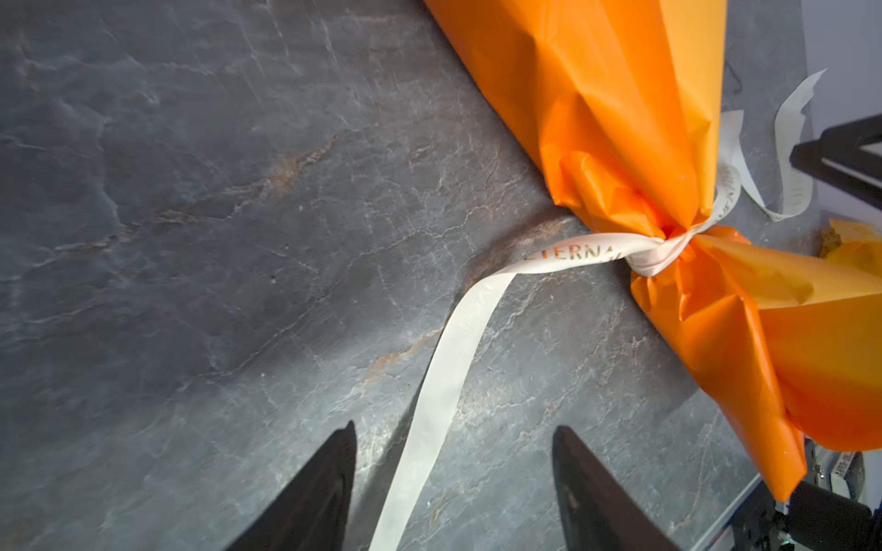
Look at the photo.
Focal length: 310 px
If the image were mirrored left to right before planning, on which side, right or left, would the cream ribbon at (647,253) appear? Left
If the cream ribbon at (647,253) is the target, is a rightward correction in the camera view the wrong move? No
